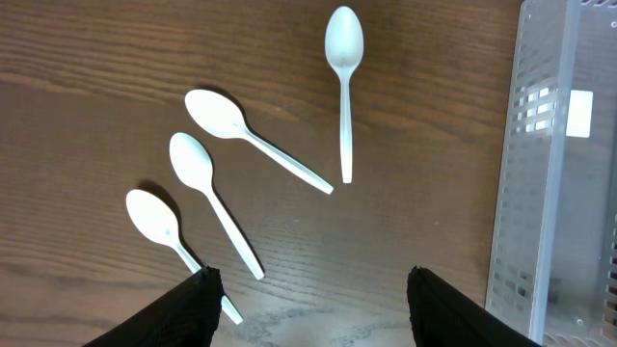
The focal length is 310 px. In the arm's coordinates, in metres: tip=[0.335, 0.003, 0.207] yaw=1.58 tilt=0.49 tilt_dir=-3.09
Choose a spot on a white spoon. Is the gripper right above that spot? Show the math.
White spoon: pixel (343, 32)
Going straight down, the gripper lands at: (314, 215)
Error right in the image ≈ 0.028 m
Error up in the image ≈ 0.177 m
Image right, in the arm's axes = (cos(yaw), sin(yaw)) = (cos(1.58), sin(1.58)) = (-0.009, 1.000)
Image up, in the arm's axes = (-sin(yaw), cos(yaw)) = (-1.000, -0.009)
Move = error right * image right + error up * image up = 0.028 * (-0.009, 1.000) + 0.177 * (-1.000, -0.009) = (-0.177, 0.026) m
Goal = tip + move = (0.335, 0.003) + (-0.177, 0.026) = (0.158, 0.029) m
Length of the move = sqrt((-0.177)^2 + 0.026^2) = 0.179 m
Lined up (within 0.02 m)? 0.179 >= 0.02, so no
